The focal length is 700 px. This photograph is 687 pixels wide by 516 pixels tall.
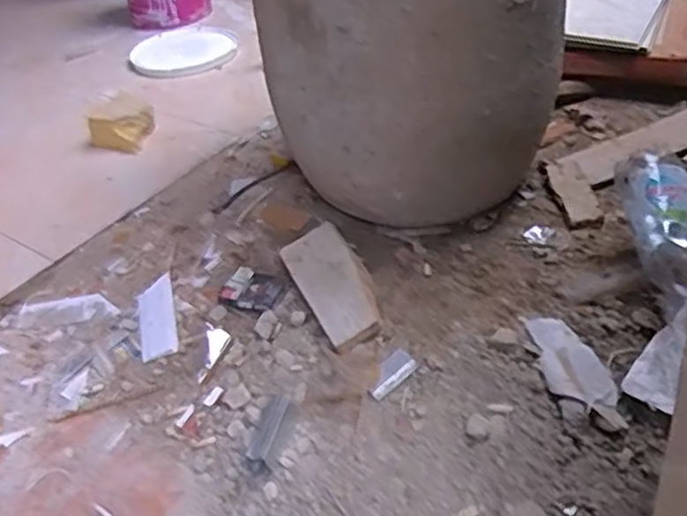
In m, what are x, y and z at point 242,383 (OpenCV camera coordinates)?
(-0.141, 0.166, 0.974)

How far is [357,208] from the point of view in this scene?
3.563 feet

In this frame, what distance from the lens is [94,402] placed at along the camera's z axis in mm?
978

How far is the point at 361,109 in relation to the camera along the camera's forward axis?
0.932 meters

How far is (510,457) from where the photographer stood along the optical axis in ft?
2.761

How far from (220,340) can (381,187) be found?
0.323m

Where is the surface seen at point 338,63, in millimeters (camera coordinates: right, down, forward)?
(-8, -261, 911)

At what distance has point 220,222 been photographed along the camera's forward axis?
1216 mm

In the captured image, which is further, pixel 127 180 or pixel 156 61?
pixel 156 61

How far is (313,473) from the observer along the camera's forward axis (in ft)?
2.792

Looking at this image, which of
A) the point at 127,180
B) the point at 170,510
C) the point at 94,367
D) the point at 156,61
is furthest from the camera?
the point at 156,61

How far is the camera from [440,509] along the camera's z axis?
2.653 feet

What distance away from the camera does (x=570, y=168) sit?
3.874 ft

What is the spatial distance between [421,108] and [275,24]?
0.242m

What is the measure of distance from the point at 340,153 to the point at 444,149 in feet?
0.477

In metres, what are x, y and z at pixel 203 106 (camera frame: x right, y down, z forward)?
(-0.343, -0.370, 1.647)

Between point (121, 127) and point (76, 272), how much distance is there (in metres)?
0.387

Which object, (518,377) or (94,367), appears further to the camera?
(94,367)

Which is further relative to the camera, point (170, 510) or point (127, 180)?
point (127, 180)

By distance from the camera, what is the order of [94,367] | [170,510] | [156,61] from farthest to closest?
1. [156,61]
2. [94,367]
3. [170,510]

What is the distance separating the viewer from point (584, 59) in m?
1.361

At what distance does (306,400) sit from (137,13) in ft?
4.531

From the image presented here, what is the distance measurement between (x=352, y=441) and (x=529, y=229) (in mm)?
450
